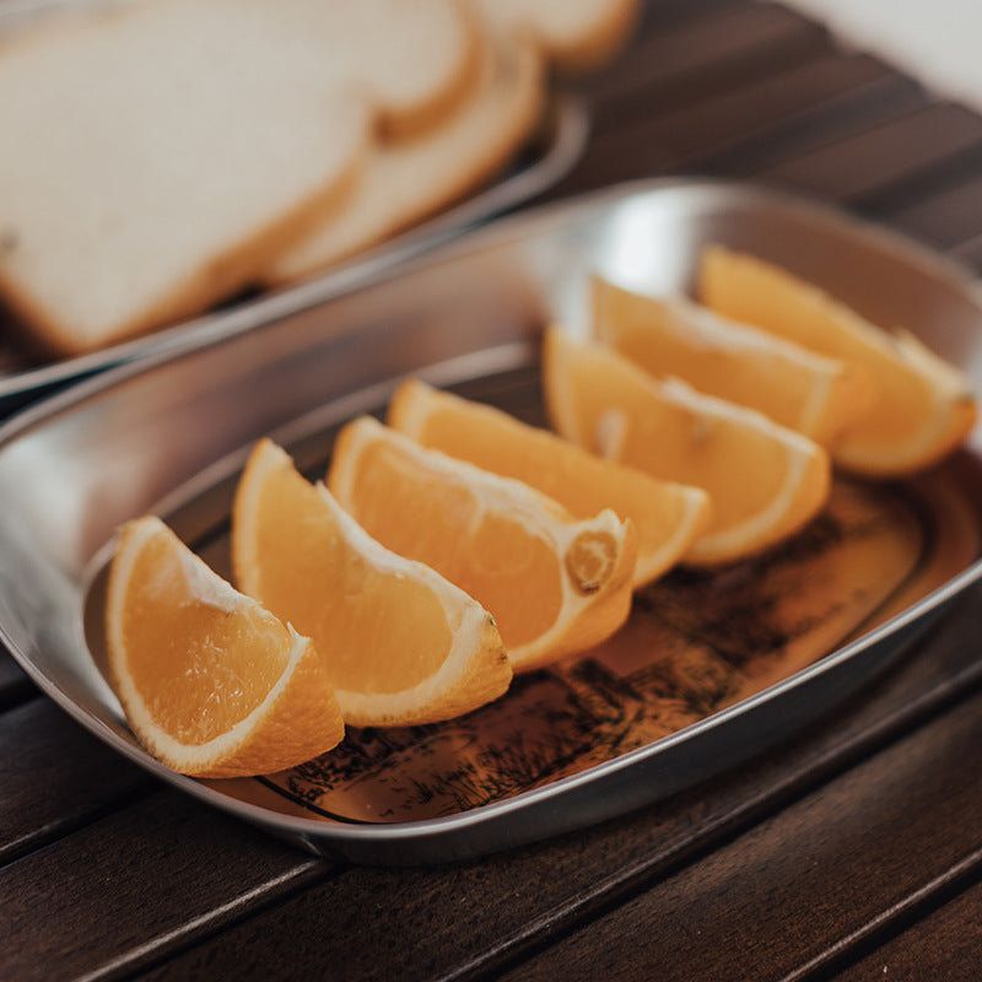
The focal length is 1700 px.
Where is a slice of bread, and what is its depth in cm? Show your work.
Position in the image: (430, 163)
Opposite edges: (268, 284), (540, 73)
Span in pixels = √((540 − 268)² + (284 − 73)²) = 344 px
Actual span ≈ 9.1 cm
Depth = focal length × actual span ÷ span in pixels = 1700 × 9.1 ÷ 344 = 45.0 cm
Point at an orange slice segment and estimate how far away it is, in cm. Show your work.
Position in the image: (557, 470)
Opposite edges: (393, 397), (697, 534)
Span in pixels = √((697 − 393)² + (534 − 397)²) = 333 px
Actual span ≈ 7.1 cm
Depth = focal length × actual span ÷ span in pixels = 1700 × 7.1 ÷ 333 = 36.2 cm
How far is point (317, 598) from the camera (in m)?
0.34
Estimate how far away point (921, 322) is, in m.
0.41
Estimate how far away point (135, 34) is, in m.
0.46
